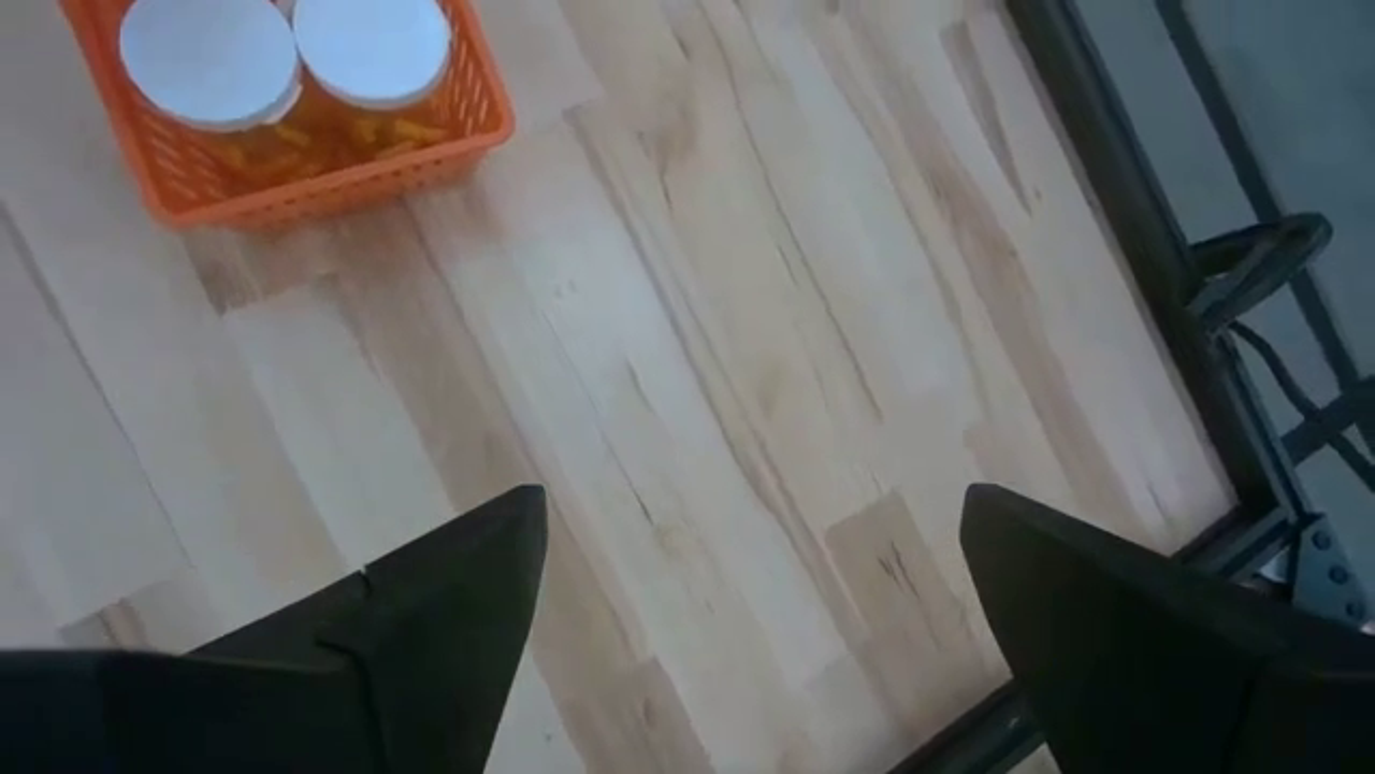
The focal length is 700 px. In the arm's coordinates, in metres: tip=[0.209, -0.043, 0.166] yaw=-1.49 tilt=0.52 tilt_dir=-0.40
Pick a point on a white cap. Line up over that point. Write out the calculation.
White cap: pixel (207, 50)
Spot straight below the gripper: (602, 478)
Gap right in the picture ≈ -0.126 m
Gap up in the picture ≈ 0.127 m
Picture right, in the arm's axes = (cos(yaw), sin(yaw)) = (cos(-1.49), sin(-1.49)) = (0.081, -0.997)
Picture up, in the arm's axes = (-sin(yaw), cos(yaw)) = (0.997, 0.081)
Move = gap right × picture right + gap up × picture up = -0.126 × (0.081, -0.997) + 0.127 × (0.997, 0.081) = (0.116, 0.136) m
Target = tip + move = (0.209, -0.043) + (0.116, 0.136) = (0.325, 0.093) m
Length of the move = √(0.116² + 0.136²) = 0.179 m
Already lined up (within 0.02 m)? 0.179 ≥ 0.02, so no
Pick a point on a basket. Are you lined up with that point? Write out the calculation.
Basket: pixel (370, 185)
Spot straight below the gripper: (602, 478)
Gap right in the picture ≈ -0.088 m
Gap up in the picture ≈ 0.103 m
Picture right, in the arm's axes = (cos(yaw), sin(yaw)) = (cos(-1.49), sin(-1.49)) = (0.081, -0.997)
Picture up, in the arm's axes = (-sin(yaw), cos(yaw)) = (0.997, 0.081)
Move = gap right × picture right + gap up × picture up = -0.088 × (0.081, -0.997) + 0.103 × (0.997, 0.081) = (0.096, 0.096) m
Target = tip + move = (0.209, -0.043) + (0.096, 0.096) = (0.305, 0.053) m
Length of the move = √(0.096² + 0.096²) = 0.136 m
Lined up (within 0.02 m)? 0.136 ≥ 0.02, so no
